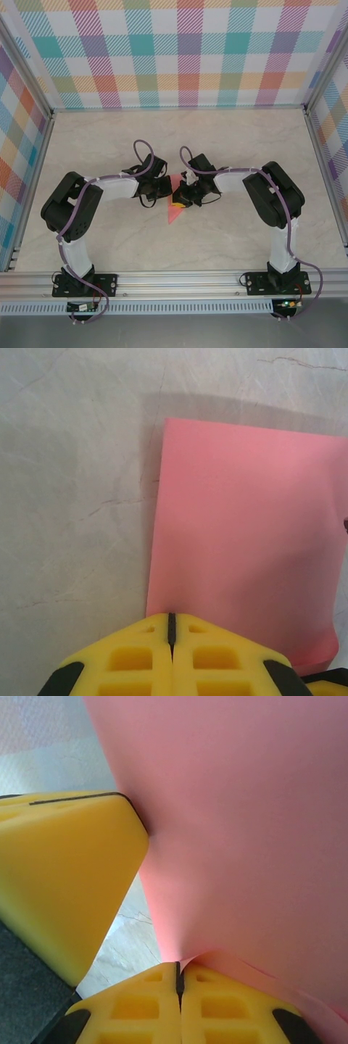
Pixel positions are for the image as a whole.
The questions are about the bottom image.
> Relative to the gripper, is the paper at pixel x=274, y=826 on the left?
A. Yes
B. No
B.
